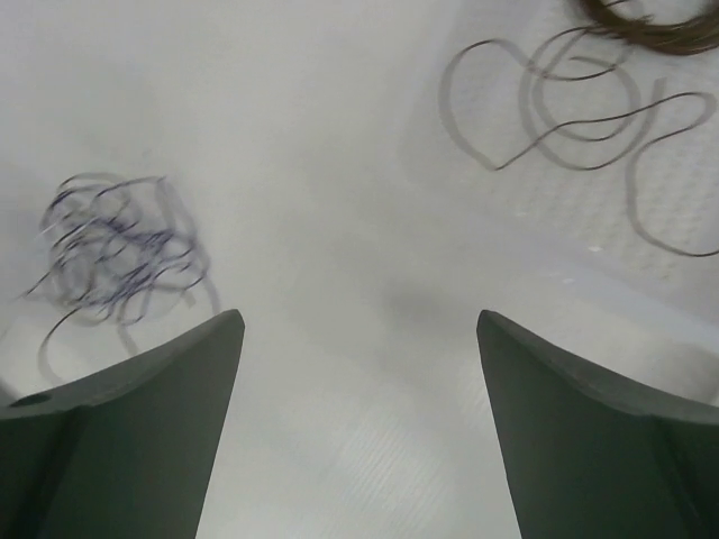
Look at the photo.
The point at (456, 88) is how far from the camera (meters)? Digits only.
0.364
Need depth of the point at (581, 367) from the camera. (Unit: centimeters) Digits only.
9.5
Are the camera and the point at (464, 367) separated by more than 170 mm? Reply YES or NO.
YES
